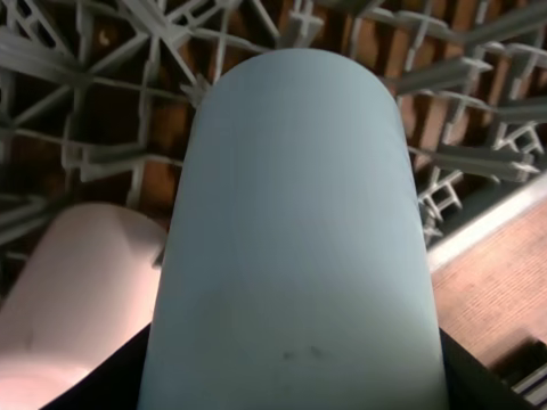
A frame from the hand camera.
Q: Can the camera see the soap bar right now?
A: No.
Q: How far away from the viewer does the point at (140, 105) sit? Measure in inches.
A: About 8.8 inches.
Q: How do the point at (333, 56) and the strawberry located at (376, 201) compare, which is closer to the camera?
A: Not in the image.
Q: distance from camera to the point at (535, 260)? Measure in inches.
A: About 11.0 inches.
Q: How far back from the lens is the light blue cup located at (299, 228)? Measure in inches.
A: About 2.8 inches.
